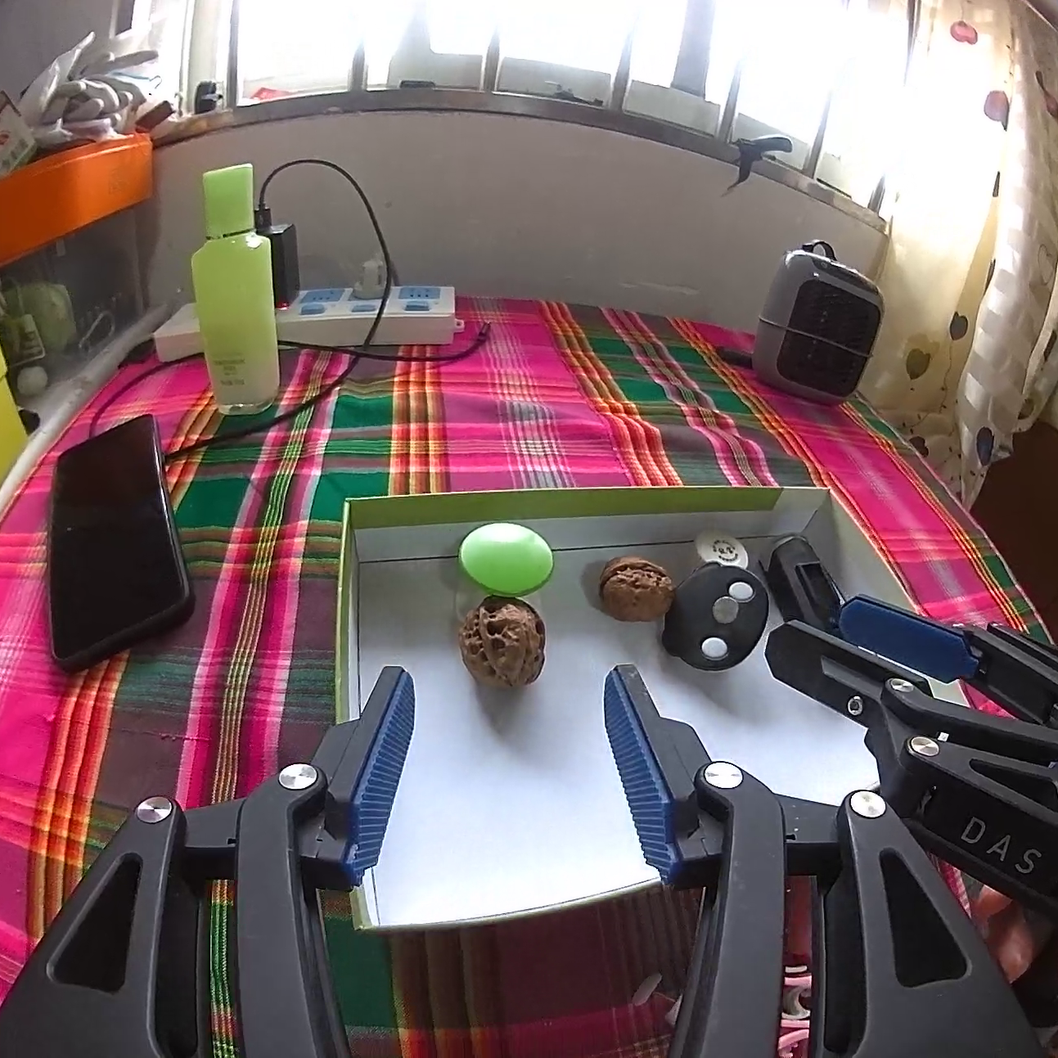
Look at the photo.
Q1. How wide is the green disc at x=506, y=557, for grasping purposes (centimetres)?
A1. 3.2cm or so.

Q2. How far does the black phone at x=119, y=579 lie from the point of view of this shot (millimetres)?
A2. Around 170mm.

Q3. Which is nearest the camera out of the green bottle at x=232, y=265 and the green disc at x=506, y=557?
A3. The green disc is closest.

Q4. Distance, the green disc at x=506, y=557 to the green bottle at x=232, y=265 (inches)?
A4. About 8.6in apart.

